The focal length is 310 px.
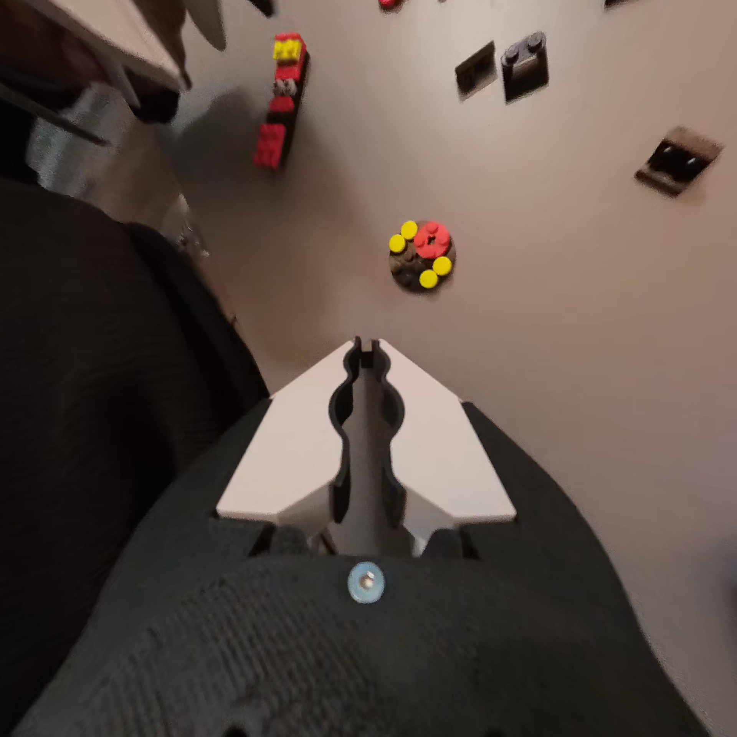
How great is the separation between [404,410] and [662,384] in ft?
0.33

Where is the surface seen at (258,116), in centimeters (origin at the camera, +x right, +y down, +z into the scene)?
(-6.7, -15.4, 18.9)

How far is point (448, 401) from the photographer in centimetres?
9.5

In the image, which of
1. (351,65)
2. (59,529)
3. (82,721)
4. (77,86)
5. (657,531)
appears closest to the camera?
(82,721)

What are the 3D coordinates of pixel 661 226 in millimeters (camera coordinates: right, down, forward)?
(106, -51, 112)

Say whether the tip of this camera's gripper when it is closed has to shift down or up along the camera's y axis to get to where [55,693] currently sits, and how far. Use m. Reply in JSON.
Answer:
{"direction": "down", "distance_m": 0.059}

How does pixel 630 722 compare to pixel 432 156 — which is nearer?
pixel 630 722

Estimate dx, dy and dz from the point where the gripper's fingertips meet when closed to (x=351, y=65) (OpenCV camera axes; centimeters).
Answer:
(-0.9, -14.3, 0.8)

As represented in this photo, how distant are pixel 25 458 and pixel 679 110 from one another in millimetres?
291

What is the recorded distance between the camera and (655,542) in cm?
11.7

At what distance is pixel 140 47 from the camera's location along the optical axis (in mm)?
80

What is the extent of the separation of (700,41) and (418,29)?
0.11 meters

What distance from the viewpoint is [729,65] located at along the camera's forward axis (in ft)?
0.34

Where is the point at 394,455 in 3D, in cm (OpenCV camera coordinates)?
(0.6, 2.2, 7.6)

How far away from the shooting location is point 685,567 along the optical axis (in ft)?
0.37

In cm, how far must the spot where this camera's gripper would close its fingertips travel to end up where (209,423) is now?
10.8

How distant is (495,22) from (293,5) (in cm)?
11.9

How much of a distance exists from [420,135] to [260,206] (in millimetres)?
103

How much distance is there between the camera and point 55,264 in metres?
0.17

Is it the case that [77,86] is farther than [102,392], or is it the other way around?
[77,86]

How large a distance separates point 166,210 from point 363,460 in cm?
24.8

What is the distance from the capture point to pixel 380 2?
15.1cm

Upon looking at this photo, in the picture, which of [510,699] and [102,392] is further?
[102,392]

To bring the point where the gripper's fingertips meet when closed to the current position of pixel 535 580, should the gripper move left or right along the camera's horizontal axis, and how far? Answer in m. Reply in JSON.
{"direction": "right", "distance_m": 0.029}

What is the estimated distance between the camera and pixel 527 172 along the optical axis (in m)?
0.13

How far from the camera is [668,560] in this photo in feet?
0.38

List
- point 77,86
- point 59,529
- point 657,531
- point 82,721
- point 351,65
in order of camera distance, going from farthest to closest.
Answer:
point 77,86 > point 351,65 > point 59,529 > point 657,531 > point 82,721
